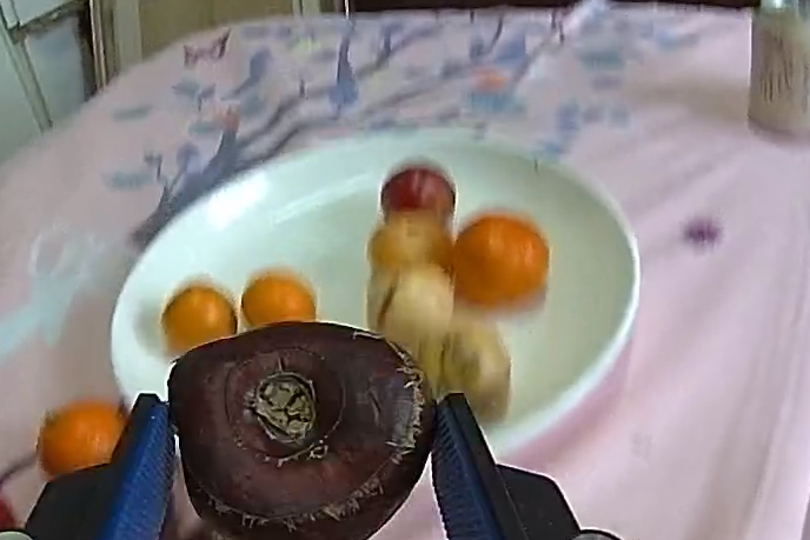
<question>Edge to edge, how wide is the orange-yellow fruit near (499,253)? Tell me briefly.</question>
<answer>Just about 0.046 meters.</answer>
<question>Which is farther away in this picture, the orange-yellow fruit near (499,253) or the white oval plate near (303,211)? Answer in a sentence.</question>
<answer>The white oval plate is further away.</answer>
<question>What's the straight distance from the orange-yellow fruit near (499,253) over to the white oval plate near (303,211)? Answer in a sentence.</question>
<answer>It comes to 0.151 meters.</answer>
